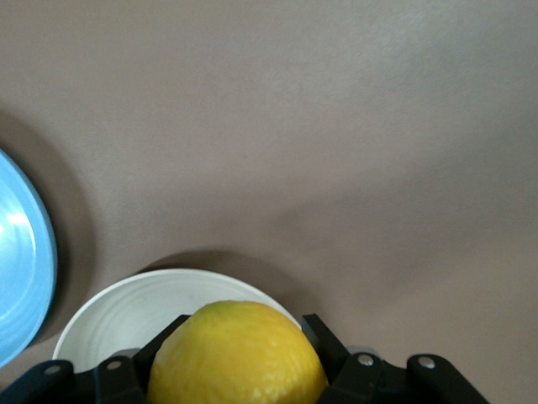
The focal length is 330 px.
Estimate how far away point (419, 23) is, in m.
0.199
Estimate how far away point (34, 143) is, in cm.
21.4
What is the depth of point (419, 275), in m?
0.227
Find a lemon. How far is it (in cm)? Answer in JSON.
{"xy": [238, 353], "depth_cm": 9.5}
